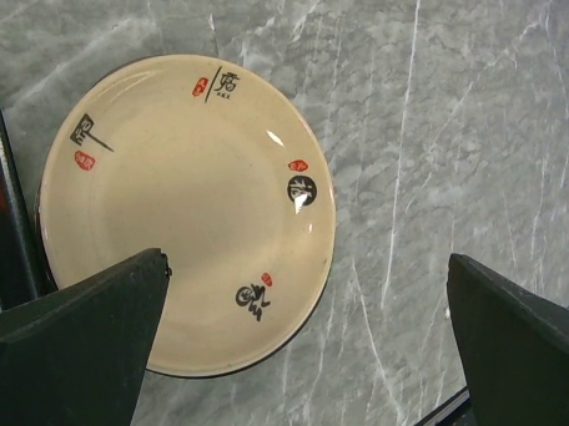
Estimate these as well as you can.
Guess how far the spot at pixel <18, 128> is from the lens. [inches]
9.0 in.
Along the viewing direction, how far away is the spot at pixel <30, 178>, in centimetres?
Close to 23.1 cm.
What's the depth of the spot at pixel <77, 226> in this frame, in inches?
I'd estimate 8.4 in.
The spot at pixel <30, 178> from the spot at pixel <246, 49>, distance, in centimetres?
Roughly 14.0 cm in a straight line.
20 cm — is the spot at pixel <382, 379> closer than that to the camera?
nope
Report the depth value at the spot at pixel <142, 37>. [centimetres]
It's 26.0 cm away.
